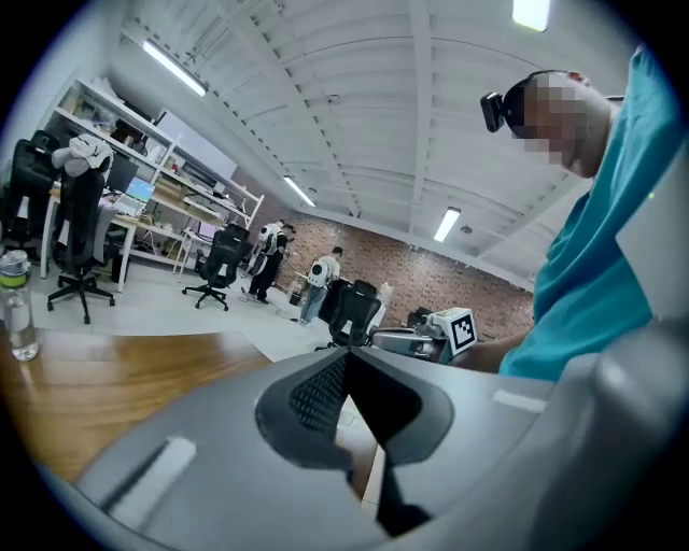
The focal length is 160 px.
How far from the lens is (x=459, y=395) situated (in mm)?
48

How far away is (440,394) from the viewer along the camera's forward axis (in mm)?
52
